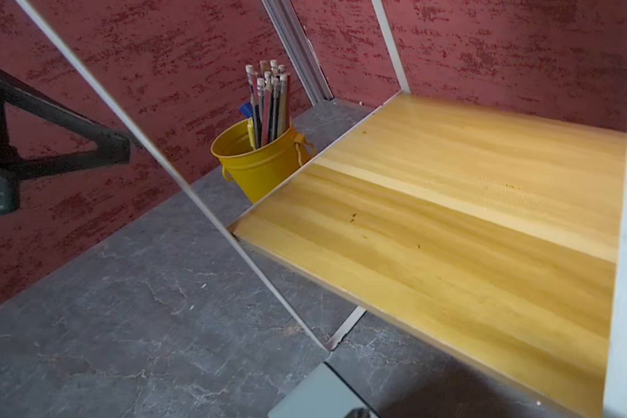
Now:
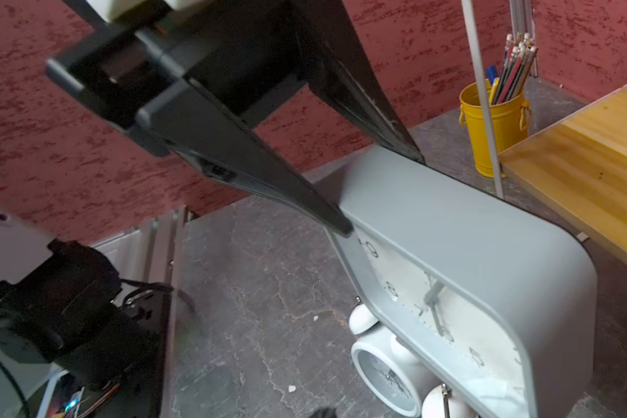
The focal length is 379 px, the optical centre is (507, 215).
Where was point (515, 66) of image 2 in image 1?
[267, 100]
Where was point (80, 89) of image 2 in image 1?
moved
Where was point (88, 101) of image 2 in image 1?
moved
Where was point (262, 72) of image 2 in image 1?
moved
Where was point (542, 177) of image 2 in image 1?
[285, 238]
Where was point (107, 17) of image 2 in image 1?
out of view
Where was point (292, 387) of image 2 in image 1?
out of view
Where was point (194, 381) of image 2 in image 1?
out of view
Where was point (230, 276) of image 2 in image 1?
out of view
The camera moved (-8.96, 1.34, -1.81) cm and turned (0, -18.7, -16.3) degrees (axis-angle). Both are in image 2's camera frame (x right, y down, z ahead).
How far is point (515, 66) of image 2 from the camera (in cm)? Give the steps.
Match in image 1: (267, 100)
Lens distortion: small, but non-square pixels can throw off triangulation
Depth ≈ 49.8 cm
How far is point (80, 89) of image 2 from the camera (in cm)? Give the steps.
Match in image 1: it moved, so can't triangulate
Depth ≈ 12.6 cm
